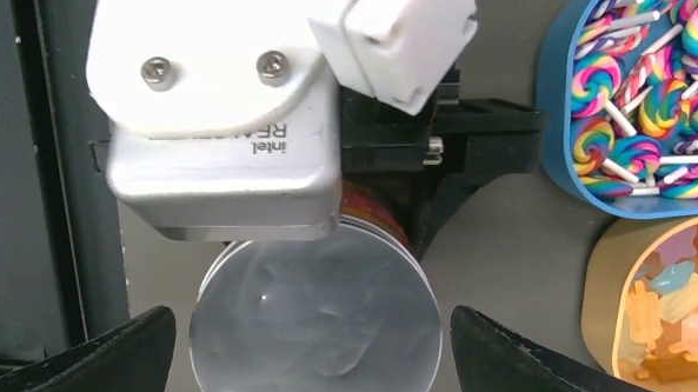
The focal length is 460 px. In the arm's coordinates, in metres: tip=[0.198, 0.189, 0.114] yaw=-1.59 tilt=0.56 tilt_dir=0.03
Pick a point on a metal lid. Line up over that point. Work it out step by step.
Metal lid: at (317, 334)
Going straight down, the gripper lands at: (312, 318)
Offset right in the image ~ 0.001 m
Offset up in the image ~ -0.006 m
Image right, in the arm's axes = (cos(yaw), sin(yaw)) = (cos(-1.59), sin(-1.59)) = (-0.019, -1.000)
Image up, in the arm's axes = (-sin(yaw), cos(yaw)) = (1.000, -0.019)
Move = offset right * image right + offset up * image up = 0.001 * (-0.019, -1.000) + (-0.006) * (1.000, -0.019) = (-0.006, -0.001) m
Goal = tip + move = (0.198, 0.189) + (-0.006, -0.001) = (0.192, 0.188) m
Distance to move = sqrt((-0.006)**2 + (-0.001)**2) = 0.006 m
Lined up before moving (within 0.02 m)? 0.006 < 0.02, so yes
